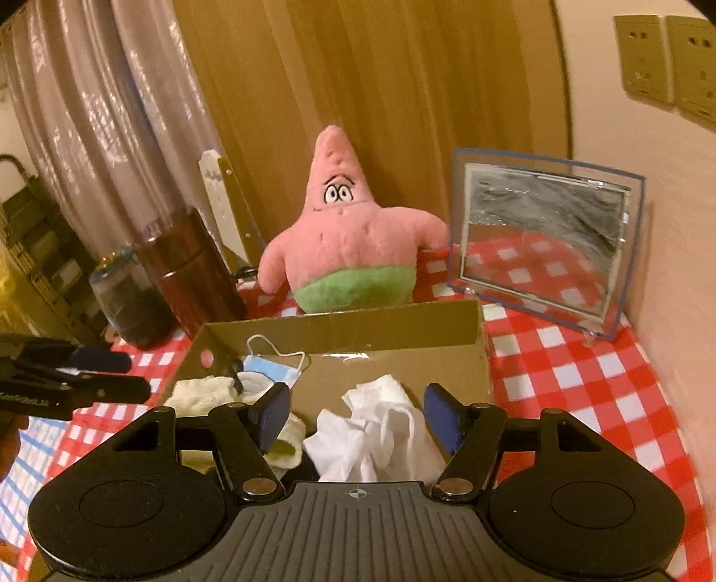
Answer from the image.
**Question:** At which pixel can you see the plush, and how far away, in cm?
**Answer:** (349, 251), 36 cm

